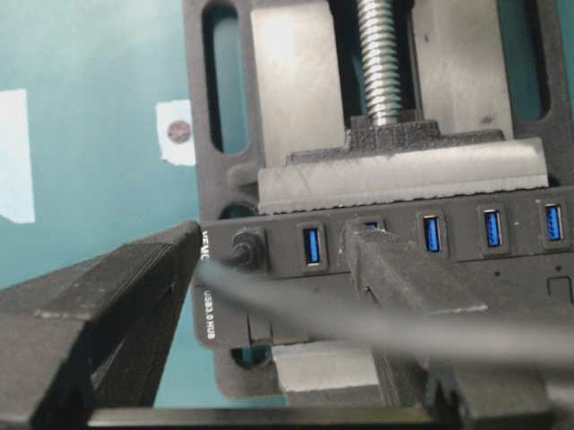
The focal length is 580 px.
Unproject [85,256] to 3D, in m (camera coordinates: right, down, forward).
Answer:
(-0.090, 0.016, 0.265)

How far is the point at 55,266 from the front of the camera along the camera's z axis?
0.265m

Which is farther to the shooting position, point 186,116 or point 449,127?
point 186,116

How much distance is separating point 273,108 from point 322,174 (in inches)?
1.71

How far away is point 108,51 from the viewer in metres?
0.269

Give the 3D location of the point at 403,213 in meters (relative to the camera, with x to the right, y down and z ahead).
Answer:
(0.041, -0.003, 0.202)

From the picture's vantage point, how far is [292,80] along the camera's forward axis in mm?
233

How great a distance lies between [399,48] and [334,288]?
0.366ft

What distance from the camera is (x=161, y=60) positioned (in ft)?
0.876

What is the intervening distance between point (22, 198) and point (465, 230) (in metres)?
0.195

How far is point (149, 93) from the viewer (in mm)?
267

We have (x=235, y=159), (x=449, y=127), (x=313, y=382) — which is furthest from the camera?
(x=235, y=159)

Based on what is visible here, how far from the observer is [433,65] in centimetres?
23.0

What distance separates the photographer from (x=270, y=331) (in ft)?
0.665

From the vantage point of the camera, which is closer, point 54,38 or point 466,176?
point 466,176

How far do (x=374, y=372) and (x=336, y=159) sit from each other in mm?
76

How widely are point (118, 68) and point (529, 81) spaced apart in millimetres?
185

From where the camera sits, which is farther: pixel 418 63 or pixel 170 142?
pixel 170 142

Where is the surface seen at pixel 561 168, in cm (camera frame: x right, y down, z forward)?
(11.7, -2.3, 24.4)

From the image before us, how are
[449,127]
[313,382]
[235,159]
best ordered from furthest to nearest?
1. [235,159]
2. [449,127]
3. [313,382]

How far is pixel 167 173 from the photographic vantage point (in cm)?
26.4

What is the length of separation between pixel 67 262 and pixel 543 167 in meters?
0.202

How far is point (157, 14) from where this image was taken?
0.880 feet
